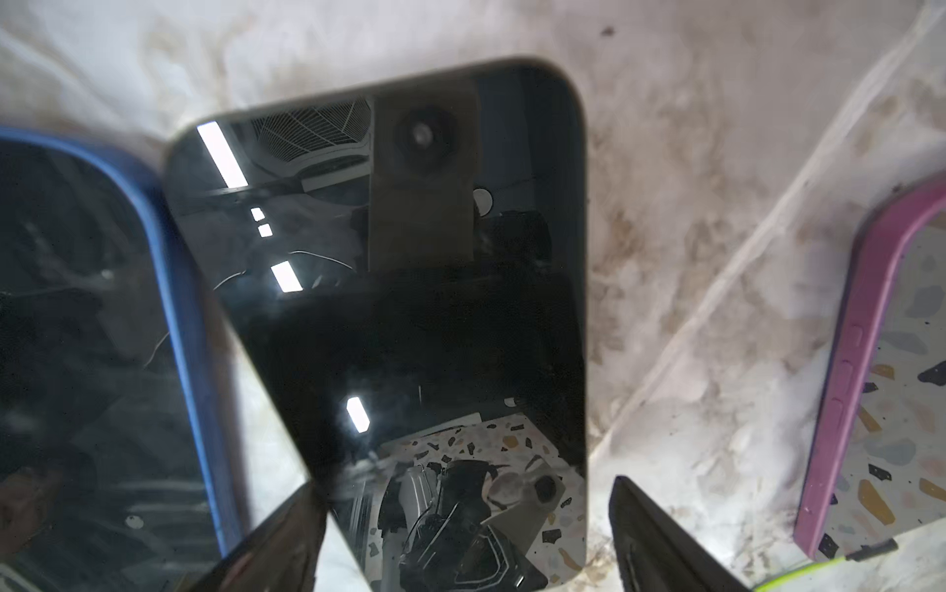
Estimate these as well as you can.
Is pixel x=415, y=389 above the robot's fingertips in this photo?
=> Yes
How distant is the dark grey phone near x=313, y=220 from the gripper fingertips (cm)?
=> Roughly 7.9 centimeters
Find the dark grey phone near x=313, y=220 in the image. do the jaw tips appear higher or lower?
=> Lower
